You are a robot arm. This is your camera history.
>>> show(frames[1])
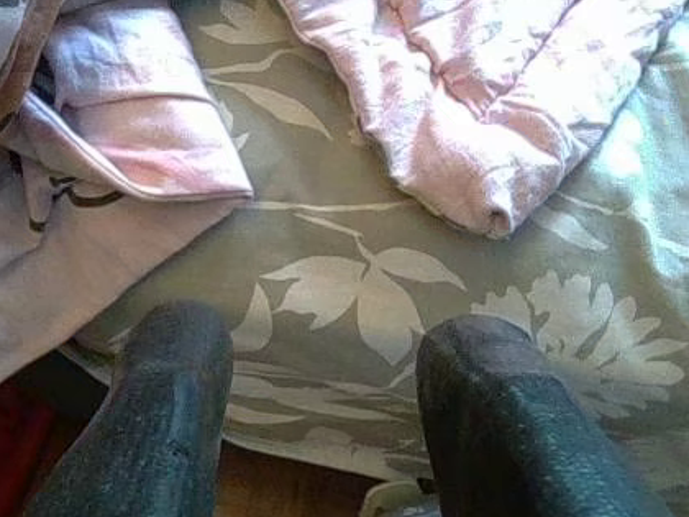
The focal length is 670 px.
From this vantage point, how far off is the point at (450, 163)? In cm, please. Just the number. 25
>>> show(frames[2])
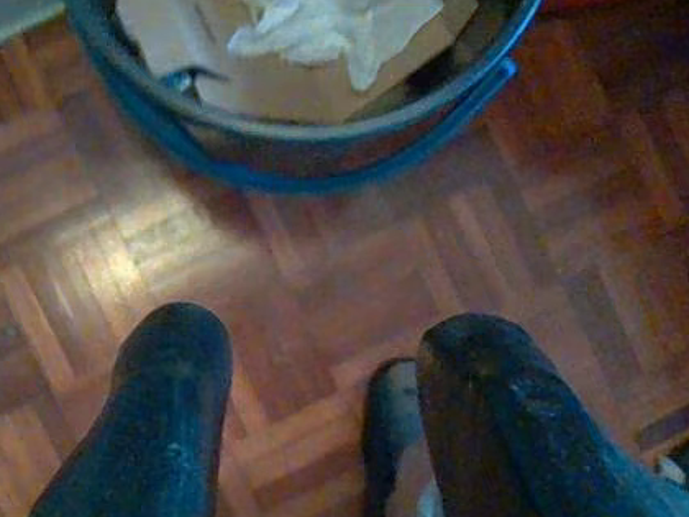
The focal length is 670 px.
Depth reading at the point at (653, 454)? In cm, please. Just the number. 65
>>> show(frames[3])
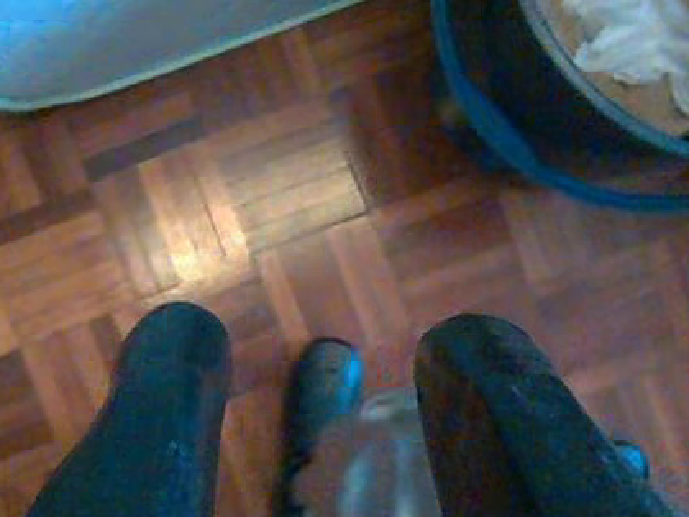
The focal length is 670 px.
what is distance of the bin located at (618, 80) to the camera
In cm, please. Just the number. 47
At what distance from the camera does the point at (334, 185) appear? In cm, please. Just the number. 63
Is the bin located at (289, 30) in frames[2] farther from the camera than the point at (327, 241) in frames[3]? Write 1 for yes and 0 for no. 0
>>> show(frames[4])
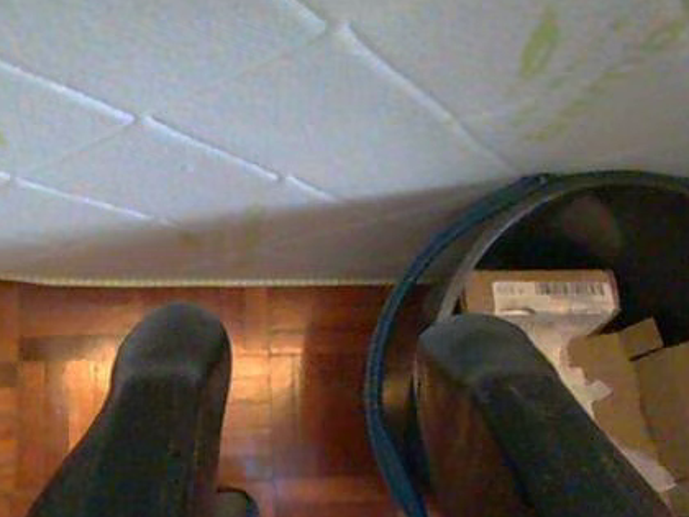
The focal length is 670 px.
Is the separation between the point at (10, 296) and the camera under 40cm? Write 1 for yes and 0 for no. 0
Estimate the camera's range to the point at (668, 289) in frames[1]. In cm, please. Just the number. 28
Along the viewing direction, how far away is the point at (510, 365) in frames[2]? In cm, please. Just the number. 8
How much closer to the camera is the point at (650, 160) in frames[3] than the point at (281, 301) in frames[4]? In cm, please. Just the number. 27
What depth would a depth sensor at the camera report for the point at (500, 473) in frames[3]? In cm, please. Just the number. 7
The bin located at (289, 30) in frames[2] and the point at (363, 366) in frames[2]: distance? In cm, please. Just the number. 31
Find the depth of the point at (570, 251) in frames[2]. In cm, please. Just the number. 65
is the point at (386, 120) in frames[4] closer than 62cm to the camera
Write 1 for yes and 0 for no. 1
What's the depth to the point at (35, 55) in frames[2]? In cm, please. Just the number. 59
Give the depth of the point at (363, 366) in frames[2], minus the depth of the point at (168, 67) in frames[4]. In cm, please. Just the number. 38
